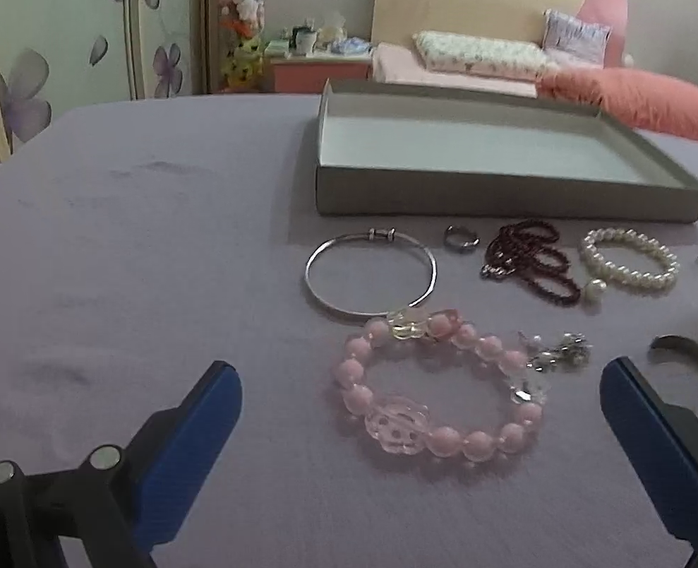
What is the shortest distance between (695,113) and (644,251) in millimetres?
1318

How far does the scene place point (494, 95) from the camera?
41.7 centimetres

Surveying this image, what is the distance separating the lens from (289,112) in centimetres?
42.4

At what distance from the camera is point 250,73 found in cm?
191.6

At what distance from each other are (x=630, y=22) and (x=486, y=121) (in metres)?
2.512

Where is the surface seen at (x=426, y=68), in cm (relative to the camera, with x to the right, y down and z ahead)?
(31.3, -92.7, 169.2)

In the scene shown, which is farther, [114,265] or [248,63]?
[248,63]

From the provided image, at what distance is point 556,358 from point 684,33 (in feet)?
10.233

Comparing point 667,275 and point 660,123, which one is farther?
point 660,123

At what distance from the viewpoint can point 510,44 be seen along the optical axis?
1.867 meters

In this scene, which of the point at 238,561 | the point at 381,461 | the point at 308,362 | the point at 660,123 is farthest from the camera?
the point at 660,123

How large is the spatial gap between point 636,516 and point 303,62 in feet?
6.609

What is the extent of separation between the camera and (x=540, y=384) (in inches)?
6.83

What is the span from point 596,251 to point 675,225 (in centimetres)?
11.4

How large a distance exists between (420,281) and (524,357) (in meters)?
0.073

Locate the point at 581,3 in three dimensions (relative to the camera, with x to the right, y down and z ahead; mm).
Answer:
(1230, -1551, 1769)

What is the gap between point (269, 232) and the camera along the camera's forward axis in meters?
0.263

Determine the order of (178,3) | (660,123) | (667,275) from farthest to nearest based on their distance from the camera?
1. (178,3)
2. (660,123)
3. (667,275)

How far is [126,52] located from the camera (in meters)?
1.210

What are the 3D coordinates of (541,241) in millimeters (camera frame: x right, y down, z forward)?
(124, -26, 261)

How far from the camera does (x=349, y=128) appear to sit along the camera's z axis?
0.386 m

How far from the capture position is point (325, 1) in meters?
1.885

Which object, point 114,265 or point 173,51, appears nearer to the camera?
point 114,265
